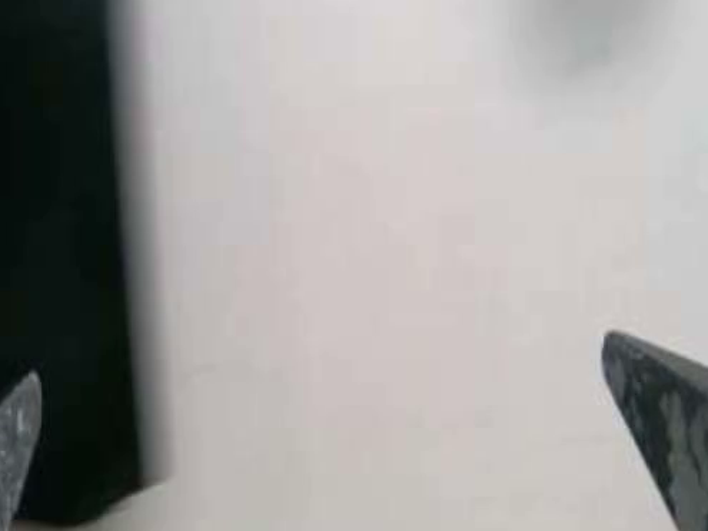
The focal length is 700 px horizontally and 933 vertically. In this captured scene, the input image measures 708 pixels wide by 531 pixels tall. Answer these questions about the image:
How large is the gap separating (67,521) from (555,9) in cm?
37.0

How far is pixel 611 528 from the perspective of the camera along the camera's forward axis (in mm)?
484

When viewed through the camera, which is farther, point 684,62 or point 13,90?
point 684,62

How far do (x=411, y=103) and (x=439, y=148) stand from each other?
0.027 m

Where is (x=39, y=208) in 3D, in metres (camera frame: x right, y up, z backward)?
(-0.170, 0.024, -0.361)

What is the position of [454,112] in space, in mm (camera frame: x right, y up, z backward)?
(60, 71, -445)

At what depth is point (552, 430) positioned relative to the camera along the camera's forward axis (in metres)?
0.472

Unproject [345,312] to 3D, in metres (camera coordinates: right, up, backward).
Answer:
(-0.007, -0.022, -0.444)

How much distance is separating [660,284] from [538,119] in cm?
11.5

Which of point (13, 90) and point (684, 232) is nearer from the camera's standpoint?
point (13, 90)

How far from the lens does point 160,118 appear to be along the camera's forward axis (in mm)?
415

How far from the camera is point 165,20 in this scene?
0.411m

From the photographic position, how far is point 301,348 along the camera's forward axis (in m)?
0.441

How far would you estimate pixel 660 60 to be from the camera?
18.23 inches

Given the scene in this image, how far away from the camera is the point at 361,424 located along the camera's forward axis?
451 millimetres

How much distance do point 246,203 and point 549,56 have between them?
19.9 cm

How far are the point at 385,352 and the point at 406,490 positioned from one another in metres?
0.070

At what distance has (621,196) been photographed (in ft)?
1.531

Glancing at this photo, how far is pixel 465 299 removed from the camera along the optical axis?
456mm
